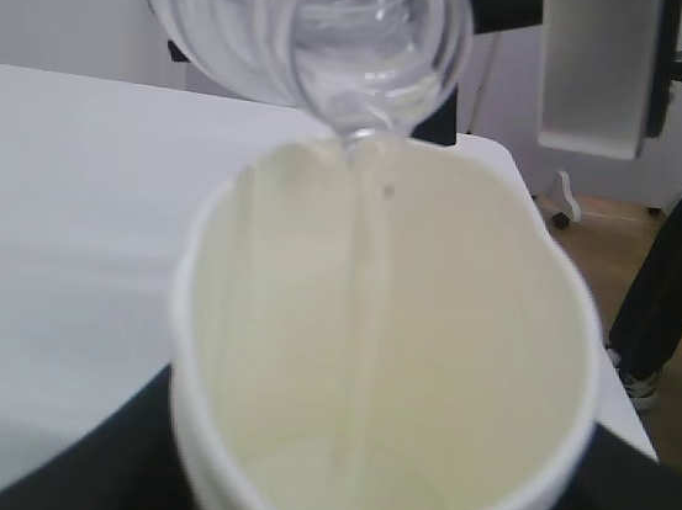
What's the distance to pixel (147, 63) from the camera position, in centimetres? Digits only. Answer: 118.7
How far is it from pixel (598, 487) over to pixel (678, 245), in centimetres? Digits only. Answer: 114.2
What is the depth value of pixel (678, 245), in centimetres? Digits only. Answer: 106.9
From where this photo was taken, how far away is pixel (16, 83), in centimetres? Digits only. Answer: 44.0
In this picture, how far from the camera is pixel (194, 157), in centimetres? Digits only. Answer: 38.6
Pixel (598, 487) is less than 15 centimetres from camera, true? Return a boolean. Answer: true
